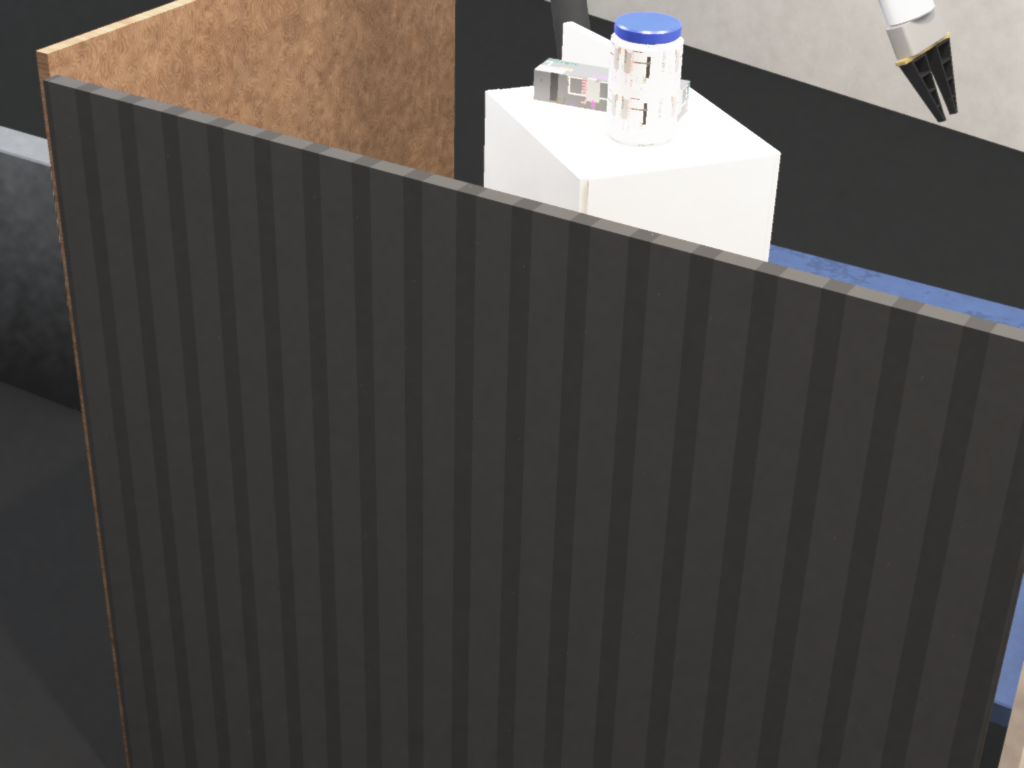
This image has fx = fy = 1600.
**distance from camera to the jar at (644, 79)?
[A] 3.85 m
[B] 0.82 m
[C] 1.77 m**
[C] 1.77 m

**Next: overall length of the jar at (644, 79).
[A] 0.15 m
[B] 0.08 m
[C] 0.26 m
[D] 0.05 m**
[A] 0.15 m

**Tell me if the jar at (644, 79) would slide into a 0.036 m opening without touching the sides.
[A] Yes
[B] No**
[B] No

